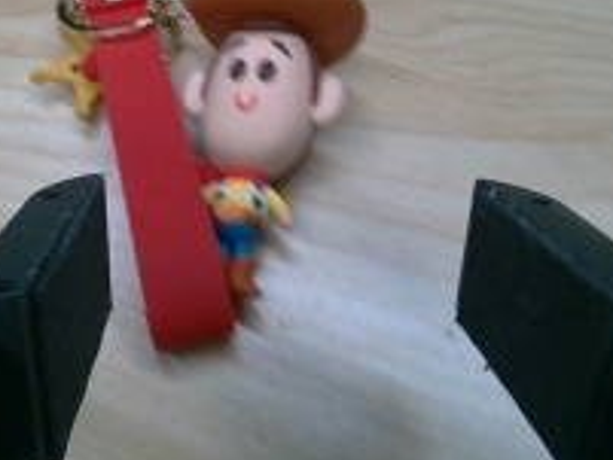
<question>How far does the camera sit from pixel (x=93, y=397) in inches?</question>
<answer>Roughly 5.0 in from the viewpoint.</answer>
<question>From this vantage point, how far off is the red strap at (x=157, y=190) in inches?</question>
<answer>It's 5.2 in away.</answer>
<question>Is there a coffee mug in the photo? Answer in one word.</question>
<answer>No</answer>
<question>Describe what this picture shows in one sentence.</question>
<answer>A keychain with a small cowboy figure in a brown hat and a red strap lies on a pale wood-grain surface between two dark gripper fingers.</answer>
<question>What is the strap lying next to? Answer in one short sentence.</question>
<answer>The strap is lying next to a small cowboy figure.</answer>
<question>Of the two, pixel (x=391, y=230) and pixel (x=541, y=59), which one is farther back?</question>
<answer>Pixel (x=541, y=59) is more distant.</answer>
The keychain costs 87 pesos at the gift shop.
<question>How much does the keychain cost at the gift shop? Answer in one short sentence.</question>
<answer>The keychain costs 87 pesos.</answer>
